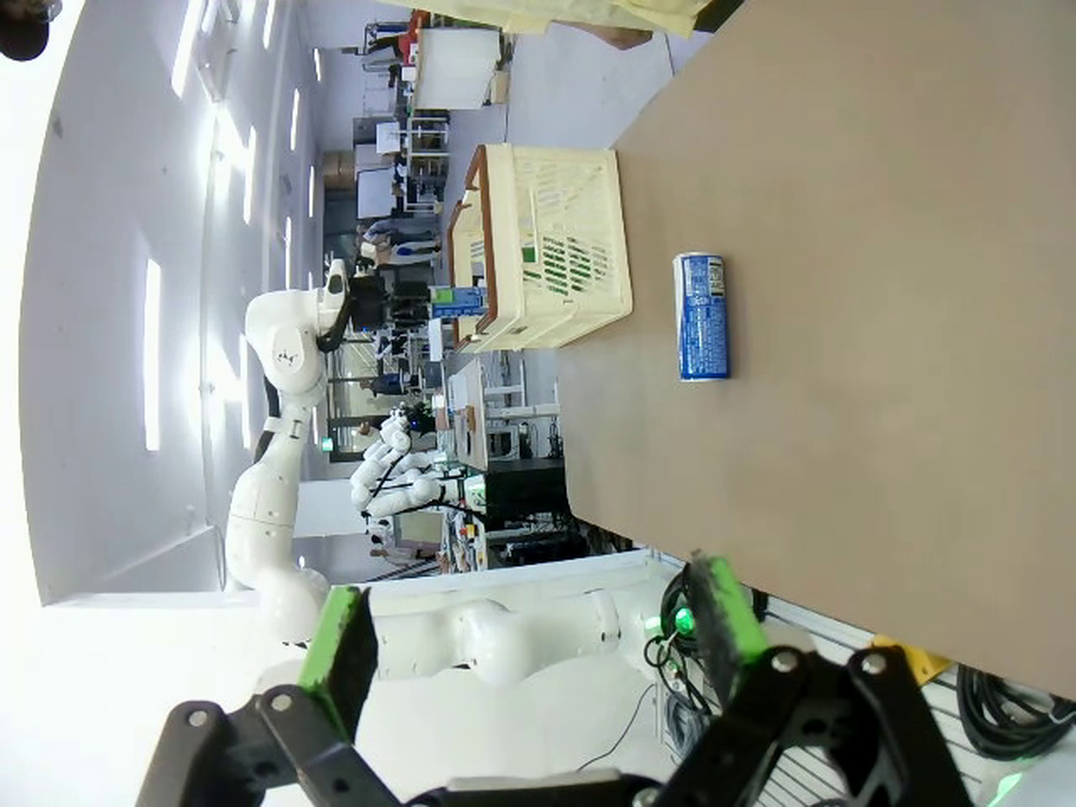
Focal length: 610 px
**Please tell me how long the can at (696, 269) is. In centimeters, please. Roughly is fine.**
Approx. 13 cm.

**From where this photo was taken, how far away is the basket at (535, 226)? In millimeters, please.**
Approx. 793 mm.

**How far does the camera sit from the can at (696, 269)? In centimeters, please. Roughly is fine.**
Approx. 59 cm.

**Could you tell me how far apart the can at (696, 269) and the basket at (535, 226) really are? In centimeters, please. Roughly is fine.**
Approx. 28 cm.

